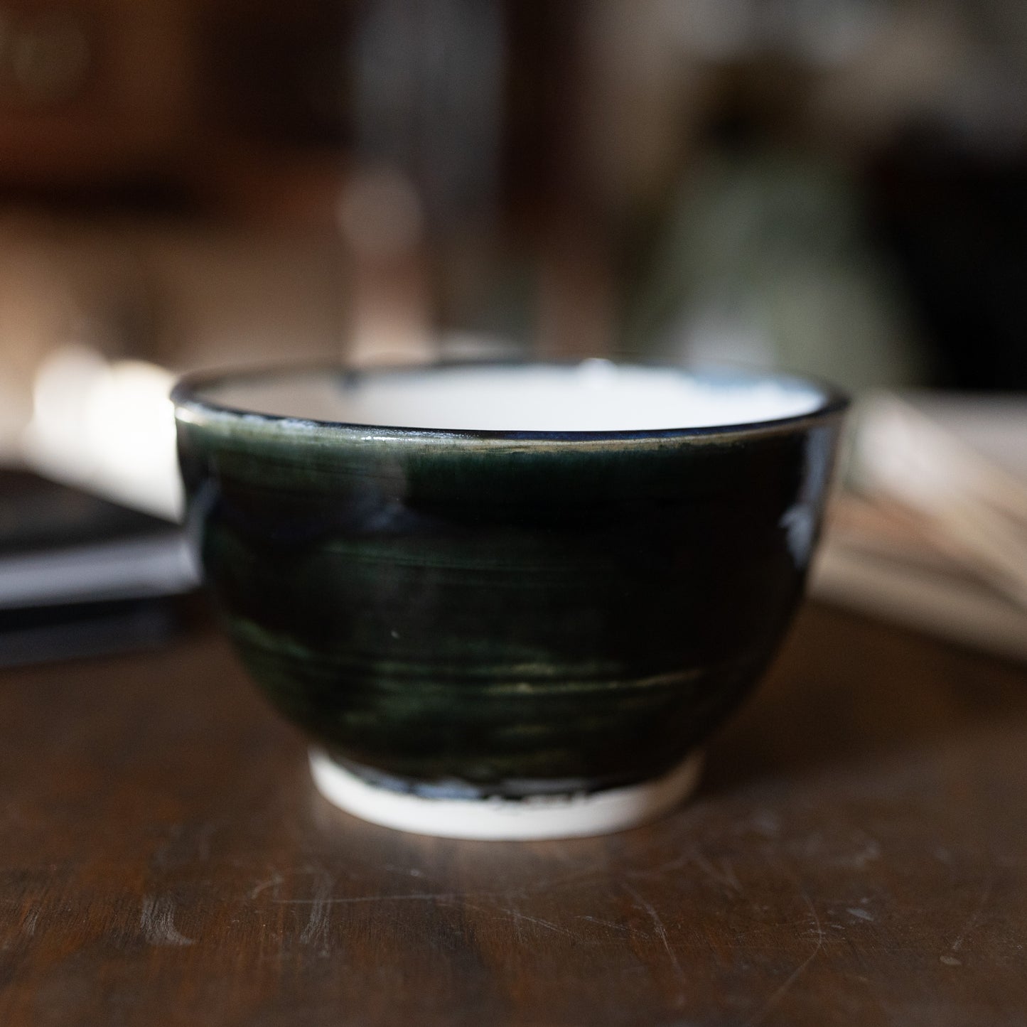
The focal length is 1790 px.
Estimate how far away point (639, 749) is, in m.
0.354
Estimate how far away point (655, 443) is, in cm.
32.5
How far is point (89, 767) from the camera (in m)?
0.401
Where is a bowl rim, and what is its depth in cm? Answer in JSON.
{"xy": [345, 428], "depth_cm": 32.5}
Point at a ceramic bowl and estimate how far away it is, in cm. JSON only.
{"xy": [507, 571], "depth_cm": 32.9}
